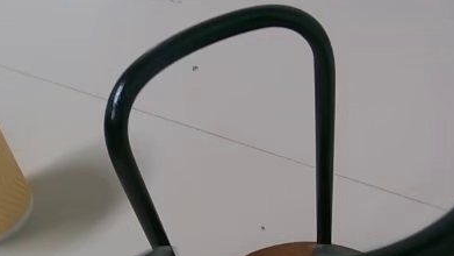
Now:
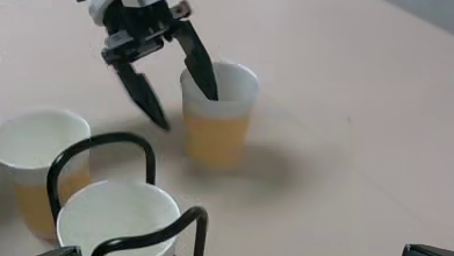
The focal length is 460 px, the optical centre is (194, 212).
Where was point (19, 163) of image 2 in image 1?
out of view
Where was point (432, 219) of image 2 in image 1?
[360, 170]
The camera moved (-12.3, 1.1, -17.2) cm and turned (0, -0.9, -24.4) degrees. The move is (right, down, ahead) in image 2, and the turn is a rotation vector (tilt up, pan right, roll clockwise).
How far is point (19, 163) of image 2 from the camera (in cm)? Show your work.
In image 1: out of view, so can't triangulate
Depth ~ 34.7 cm
